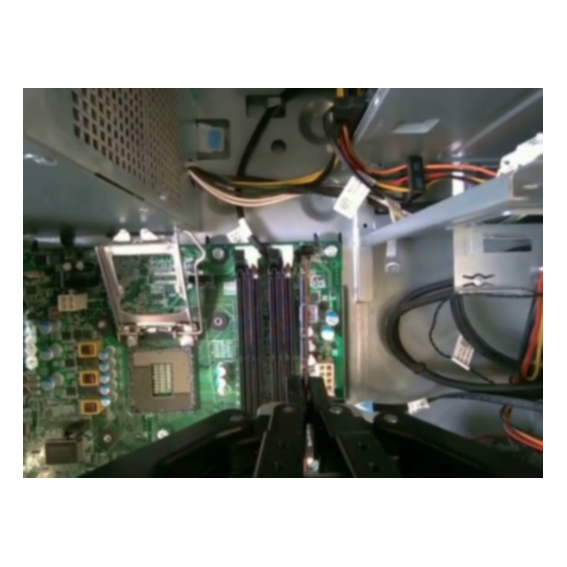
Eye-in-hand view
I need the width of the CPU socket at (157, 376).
about 4.1 centimetres

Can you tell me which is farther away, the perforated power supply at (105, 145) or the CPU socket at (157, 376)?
the CPU socket

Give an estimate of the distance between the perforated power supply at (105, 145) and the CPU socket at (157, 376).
about 15.3 centimetres

